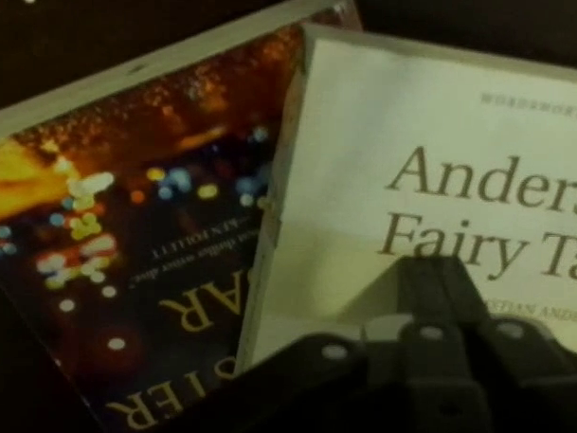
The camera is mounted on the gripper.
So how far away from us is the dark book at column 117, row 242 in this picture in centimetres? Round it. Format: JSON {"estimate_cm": 19}
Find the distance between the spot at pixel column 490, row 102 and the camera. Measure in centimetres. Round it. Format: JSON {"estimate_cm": 15}
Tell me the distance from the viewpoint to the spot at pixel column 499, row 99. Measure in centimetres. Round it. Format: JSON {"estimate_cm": 15}
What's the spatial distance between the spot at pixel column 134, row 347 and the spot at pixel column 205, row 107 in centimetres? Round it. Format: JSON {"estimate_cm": 8}
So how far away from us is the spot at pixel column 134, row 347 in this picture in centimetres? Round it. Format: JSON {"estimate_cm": 21}
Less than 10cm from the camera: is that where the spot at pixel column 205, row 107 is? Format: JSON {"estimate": false}
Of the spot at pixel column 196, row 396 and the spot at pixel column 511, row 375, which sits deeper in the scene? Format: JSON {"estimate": "spot at pixel column 196, row 396"}
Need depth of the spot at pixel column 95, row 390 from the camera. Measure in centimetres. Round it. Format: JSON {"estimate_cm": 22}
